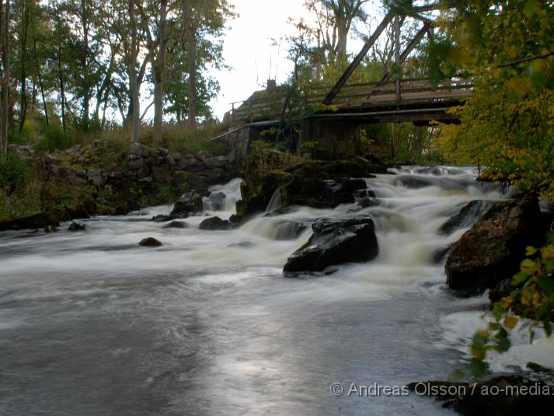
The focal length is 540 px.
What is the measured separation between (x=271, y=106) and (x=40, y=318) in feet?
65.3

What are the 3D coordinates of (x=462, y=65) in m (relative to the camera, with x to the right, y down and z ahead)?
(0.56, -0.43, 1.61)

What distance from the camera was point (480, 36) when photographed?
5.20 ft

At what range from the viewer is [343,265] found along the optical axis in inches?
344

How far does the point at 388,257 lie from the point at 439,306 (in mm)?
2763

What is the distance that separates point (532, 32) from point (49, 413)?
179 inches

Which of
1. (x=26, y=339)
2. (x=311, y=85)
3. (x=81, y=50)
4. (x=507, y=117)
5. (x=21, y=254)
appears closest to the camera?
(x=26, y=339)

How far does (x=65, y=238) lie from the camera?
13.2m

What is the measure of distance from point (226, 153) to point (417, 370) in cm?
2114

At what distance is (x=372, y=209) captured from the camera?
11969mm

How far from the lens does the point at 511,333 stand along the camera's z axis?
16.9 feet

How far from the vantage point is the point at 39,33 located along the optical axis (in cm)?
3474

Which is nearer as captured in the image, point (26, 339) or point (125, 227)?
point (26, 339)

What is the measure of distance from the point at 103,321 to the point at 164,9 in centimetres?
1997

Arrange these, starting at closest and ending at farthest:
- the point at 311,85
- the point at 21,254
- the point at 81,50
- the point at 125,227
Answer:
1. the point at 21,254
2. the point at 125,227
3. the point at 311,85
4. the point at 81,50

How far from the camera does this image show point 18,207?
16.6 metres

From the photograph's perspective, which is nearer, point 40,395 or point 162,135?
point 40,395

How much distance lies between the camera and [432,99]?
744 inches

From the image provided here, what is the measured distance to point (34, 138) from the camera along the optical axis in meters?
28.6

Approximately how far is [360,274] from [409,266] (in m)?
1.07

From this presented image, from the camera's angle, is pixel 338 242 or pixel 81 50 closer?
pixel 338 242

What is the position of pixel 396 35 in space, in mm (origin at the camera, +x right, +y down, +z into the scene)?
(6090, -8776, 27353)

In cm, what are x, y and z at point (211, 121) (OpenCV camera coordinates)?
(-356, -471, 2940)
